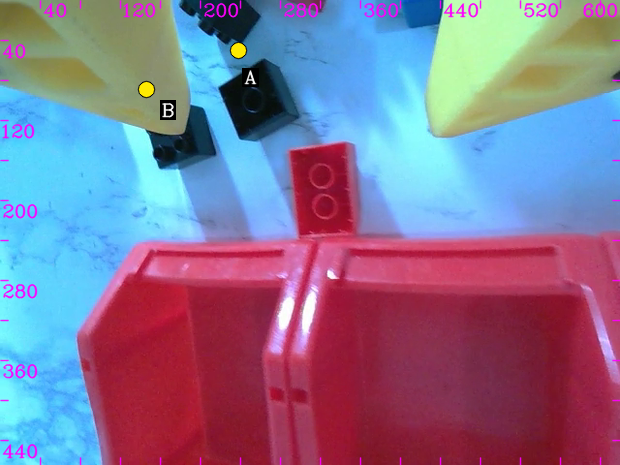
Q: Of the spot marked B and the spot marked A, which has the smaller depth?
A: The spot marked B.
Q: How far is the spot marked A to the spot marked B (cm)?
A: It's about 17.3 centimeters.
